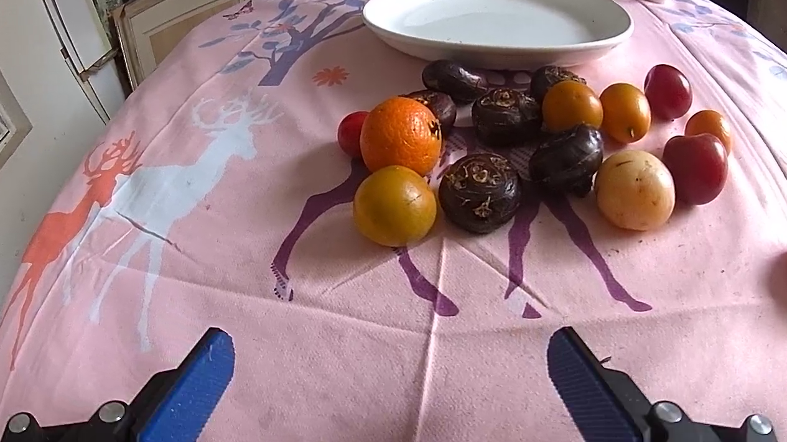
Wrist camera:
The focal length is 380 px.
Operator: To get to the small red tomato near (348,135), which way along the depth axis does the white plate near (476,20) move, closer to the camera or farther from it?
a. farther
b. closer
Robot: b
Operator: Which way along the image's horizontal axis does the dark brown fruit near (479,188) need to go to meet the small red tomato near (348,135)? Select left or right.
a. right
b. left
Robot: b
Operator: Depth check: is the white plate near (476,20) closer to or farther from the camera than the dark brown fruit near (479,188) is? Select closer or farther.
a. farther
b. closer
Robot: a
